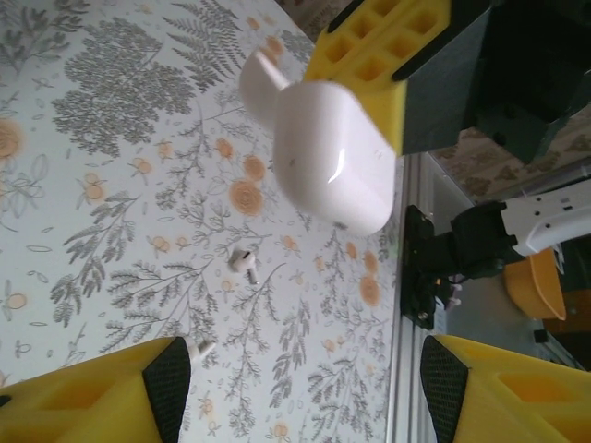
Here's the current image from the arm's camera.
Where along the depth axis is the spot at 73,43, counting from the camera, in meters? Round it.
around 0.30 m

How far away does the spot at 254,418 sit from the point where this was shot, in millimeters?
around 294 mm

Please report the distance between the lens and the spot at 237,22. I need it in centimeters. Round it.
around 46 cm

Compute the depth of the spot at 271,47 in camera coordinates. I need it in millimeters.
around 494 mm

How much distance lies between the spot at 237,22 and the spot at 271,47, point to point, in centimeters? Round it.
around 5 cm

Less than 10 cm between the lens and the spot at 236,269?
no

